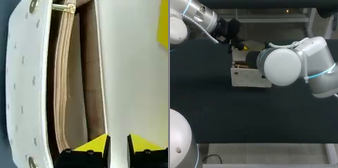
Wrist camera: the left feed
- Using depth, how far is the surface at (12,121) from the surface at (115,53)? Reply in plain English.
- It's about 14.2 cm.
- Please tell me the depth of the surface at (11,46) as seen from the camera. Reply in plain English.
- The depth is 19.0 cm.
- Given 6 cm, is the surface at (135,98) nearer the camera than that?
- No
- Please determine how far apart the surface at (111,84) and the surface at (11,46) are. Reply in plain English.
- I'd say 13.2 cm.
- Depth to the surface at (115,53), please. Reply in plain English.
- 15.1 cm, roughly.
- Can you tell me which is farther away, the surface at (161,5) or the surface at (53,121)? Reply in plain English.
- The surface at (53,121) is deeper.
